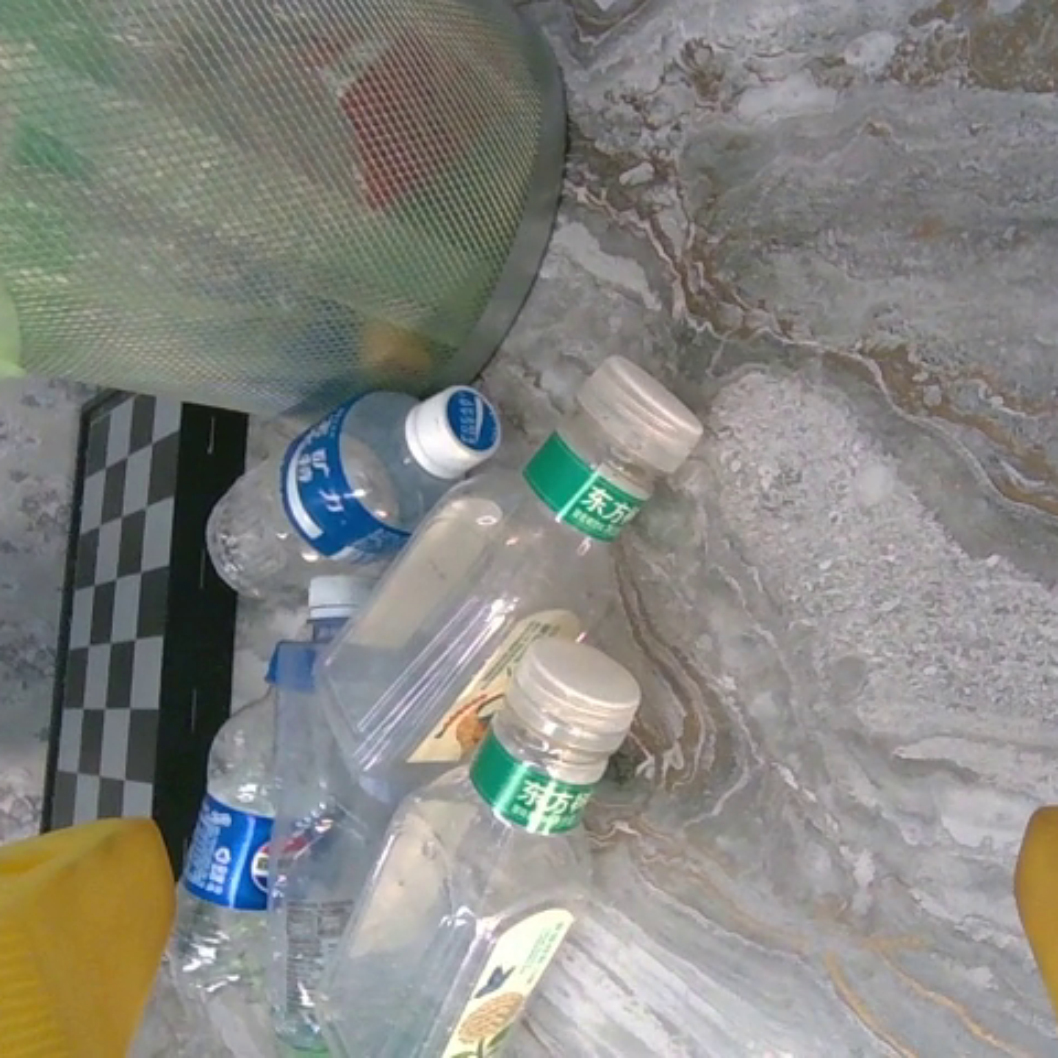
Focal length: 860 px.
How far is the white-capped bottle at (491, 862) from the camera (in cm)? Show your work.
Real size ≈ 6.7 cm
Endpoints: (392, 820), (581, 901)
Size in the image = sqrt((581 - 392)^2 + (901 - 820)^2) = 206 px
Distance = focal length * real size / size in the image = 860 * 6.7 / 206 = 28.0 cm
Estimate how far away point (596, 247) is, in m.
0.336
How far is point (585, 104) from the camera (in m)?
0.351
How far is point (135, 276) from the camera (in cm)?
26.7
